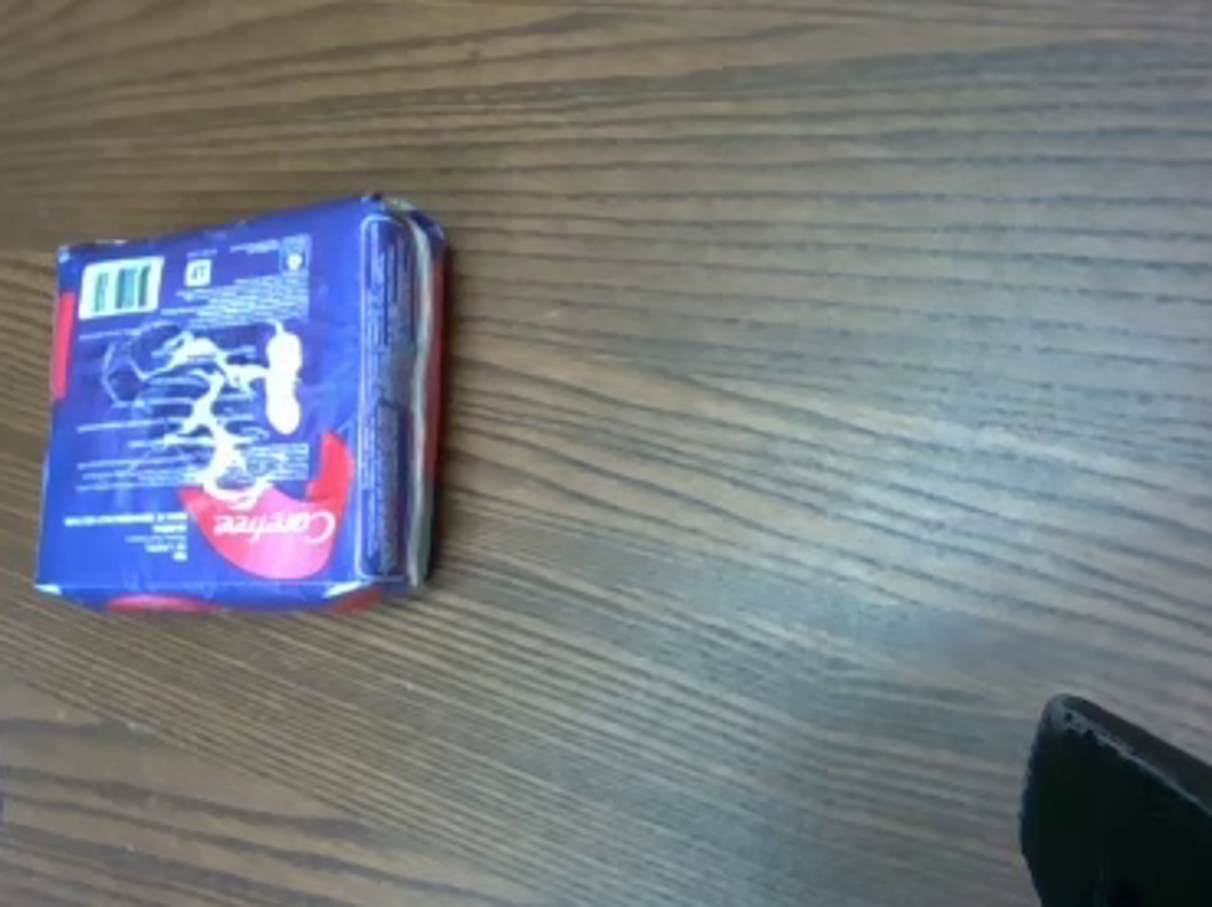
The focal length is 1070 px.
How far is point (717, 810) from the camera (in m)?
0.305
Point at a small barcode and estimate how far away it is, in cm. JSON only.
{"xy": [123, 284], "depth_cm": 34.7}
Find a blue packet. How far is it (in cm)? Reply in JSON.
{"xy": [244, 333], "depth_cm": 32.4}
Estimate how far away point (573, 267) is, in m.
0.356
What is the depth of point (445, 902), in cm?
32.7
